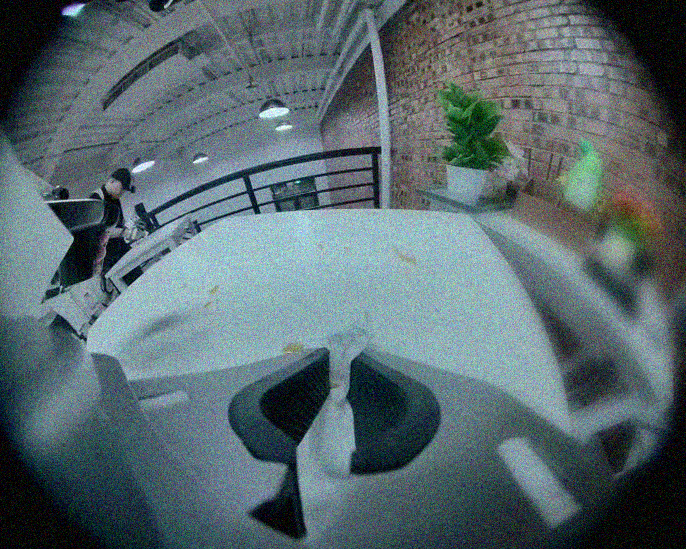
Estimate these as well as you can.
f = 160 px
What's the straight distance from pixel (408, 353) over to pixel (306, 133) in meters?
~6.36 m.
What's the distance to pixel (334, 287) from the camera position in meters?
~0.17 m.
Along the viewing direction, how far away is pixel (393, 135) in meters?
~1.29 m.
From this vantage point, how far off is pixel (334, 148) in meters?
~3.45 m.
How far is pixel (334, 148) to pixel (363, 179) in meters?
~1.88 m.
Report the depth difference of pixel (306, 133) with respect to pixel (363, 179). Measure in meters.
~2.04 m.
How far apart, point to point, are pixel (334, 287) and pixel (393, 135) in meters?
~1.80 m.
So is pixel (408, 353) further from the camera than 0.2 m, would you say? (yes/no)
No.
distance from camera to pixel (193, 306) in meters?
~0.17 m.
